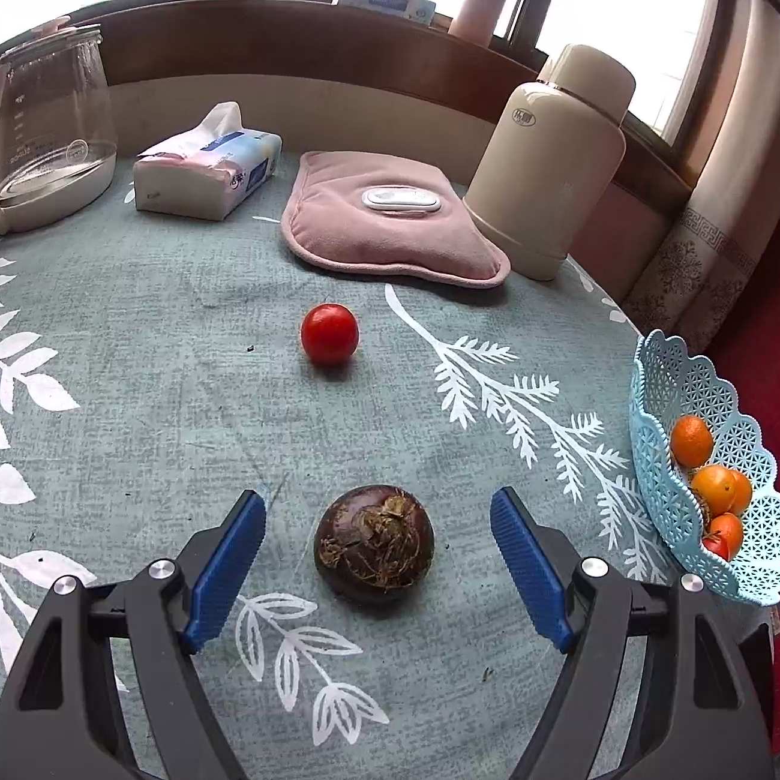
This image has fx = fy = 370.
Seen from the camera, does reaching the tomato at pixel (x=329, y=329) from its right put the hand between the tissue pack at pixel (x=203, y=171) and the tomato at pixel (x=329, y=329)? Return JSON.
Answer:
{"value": "no"}
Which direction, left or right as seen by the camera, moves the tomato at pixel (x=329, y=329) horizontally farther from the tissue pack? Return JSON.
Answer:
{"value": "right"}
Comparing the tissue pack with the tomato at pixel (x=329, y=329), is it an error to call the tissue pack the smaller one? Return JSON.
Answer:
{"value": "yes"}
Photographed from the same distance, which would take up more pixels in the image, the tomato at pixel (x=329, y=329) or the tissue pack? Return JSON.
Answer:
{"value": "the tissue pack"}
